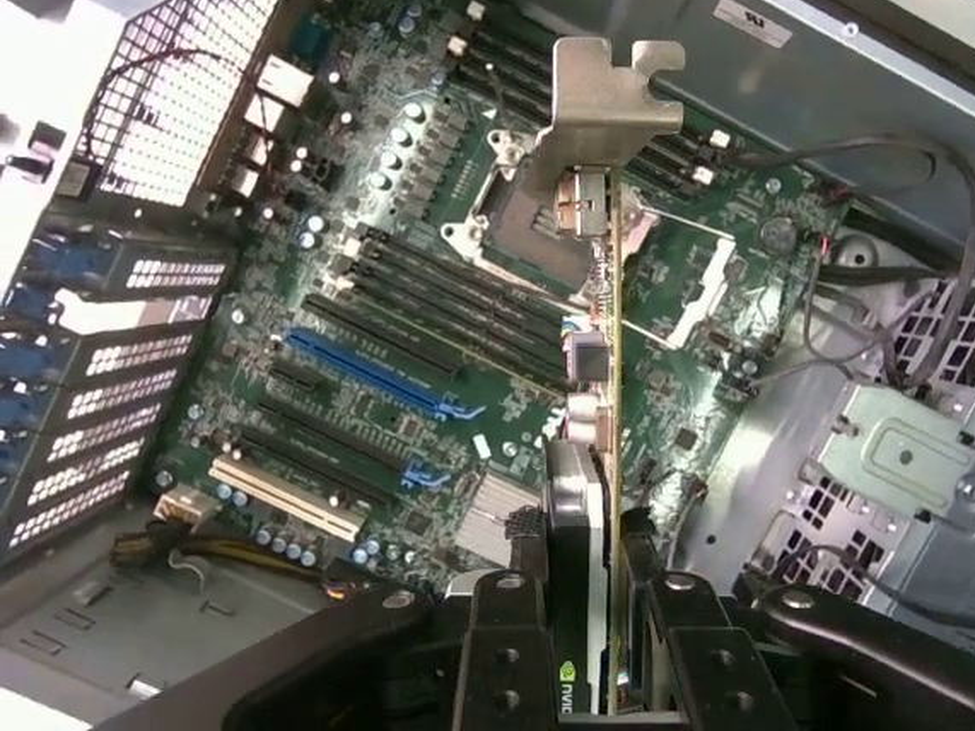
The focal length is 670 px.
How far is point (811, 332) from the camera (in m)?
0.387
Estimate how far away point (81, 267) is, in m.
0.248
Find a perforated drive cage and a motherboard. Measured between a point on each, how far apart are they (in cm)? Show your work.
Perforated drive cage: at (183, 55), depth ≈ 26.7 cm
Motherboard: at (369, 407), depth ≈ 37.0 cm
Difference in the image plane ≈ 16.0 cm
Depth difference = 37.0 − 26.7 = 10.3 cm
Total distance = √(difference in the image plane² + depth difference²) = √(16.0² + 10.3²) = 19.0 cm
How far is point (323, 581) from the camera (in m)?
0.358
